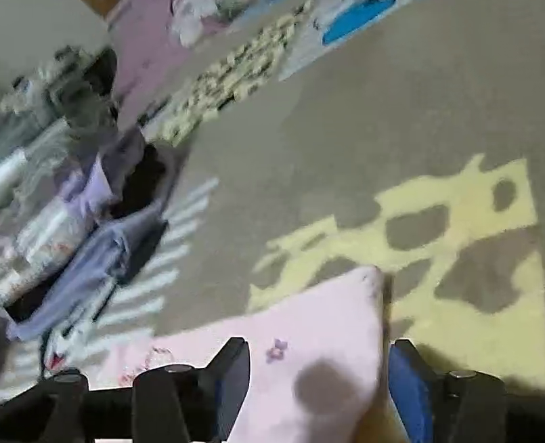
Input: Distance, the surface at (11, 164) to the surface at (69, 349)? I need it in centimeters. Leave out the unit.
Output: 16.6
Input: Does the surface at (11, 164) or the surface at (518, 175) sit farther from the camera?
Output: surface at (11, 164)
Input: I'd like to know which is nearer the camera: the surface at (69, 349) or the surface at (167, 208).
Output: surface at (69, 349)
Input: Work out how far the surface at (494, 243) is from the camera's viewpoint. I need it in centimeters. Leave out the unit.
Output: 15.7
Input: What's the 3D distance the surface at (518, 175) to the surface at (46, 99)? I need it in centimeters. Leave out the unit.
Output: 37.9
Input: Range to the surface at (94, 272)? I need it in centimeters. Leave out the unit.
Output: 41.6
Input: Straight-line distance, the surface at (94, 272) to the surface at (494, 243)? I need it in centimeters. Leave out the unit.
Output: 34.7
